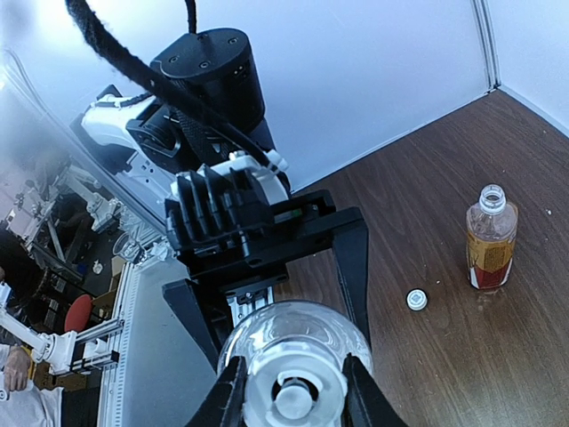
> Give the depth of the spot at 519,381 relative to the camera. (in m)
0.272
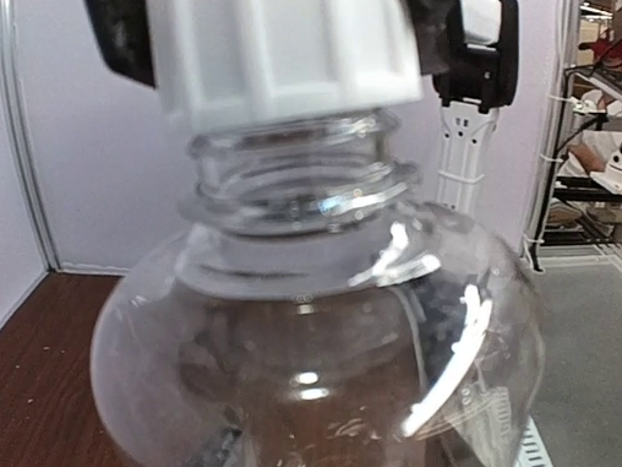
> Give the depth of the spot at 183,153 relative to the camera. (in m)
0.698
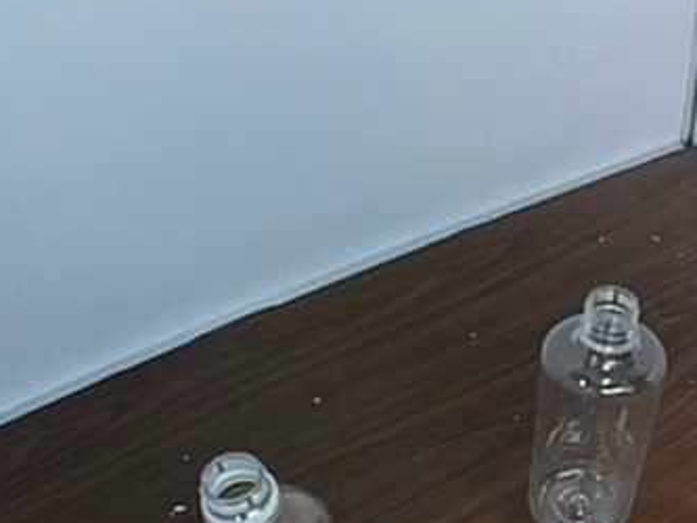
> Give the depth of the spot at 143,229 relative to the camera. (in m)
0.590
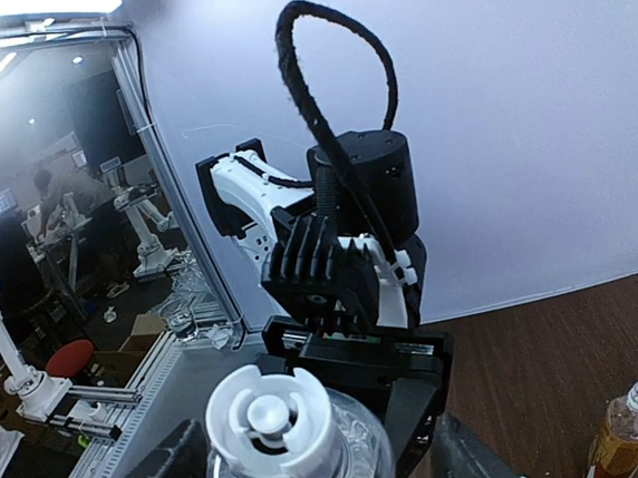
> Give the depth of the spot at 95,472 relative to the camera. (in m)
0.573
